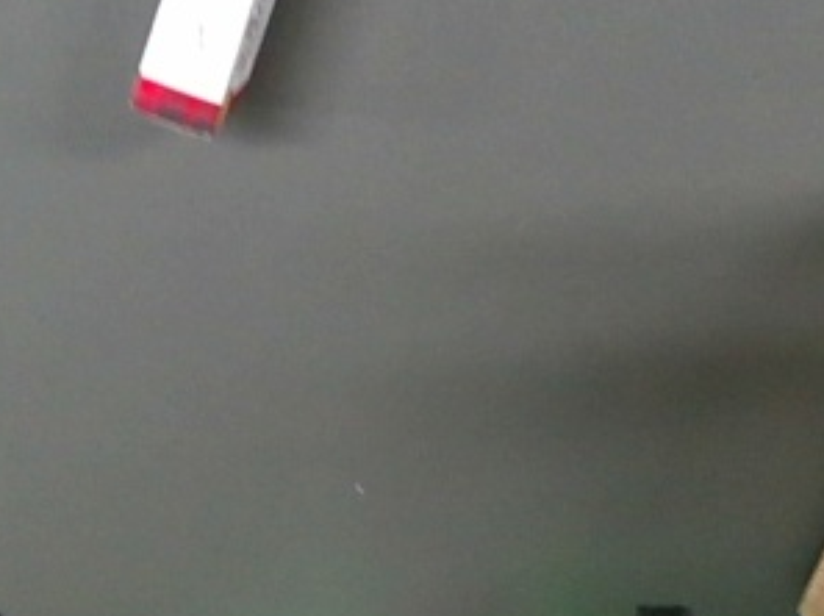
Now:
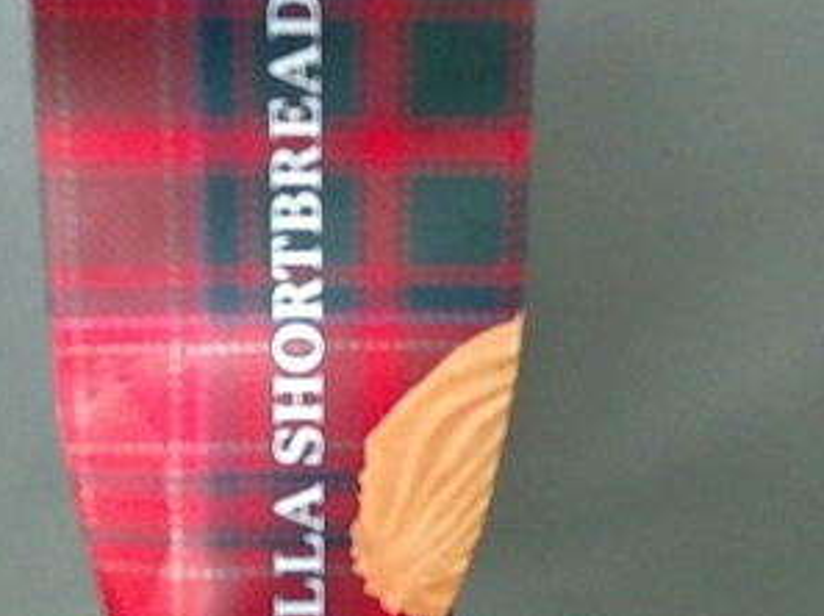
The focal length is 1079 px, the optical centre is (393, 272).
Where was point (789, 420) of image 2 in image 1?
[555, 144]
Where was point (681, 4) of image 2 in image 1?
out of view
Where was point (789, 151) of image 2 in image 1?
out of view
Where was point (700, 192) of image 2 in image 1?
out of view
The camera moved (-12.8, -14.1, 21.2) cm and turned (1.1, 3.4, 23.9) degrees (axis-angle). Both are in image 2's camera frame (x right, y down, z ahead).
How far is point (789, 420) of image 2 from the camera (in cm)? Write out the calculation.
Match in image 1: (555, 144)
Lens distortion: small
With the camera's turn undone = (555, 144) rotated by (-1.1, -3.4, -23.9) degrees = (431, 124)
Parallax in x = 431 - 789 = -358 px
Pixels from centre = 431 - 393 = 38 px
Depth = (focal length * move right - pixels from centre * move ahead) / parallax = (1079 * (-12.8) - 38 * 21.2) / (-358) = (-13811.2 - 805.6) / (-358) = -14616.8 / (-358) = 40.8 cm
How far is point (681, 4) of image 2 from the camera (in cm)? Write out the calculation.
Match in image 1: out of view, so can't triangulate
Depth ≈ 35.5 cm
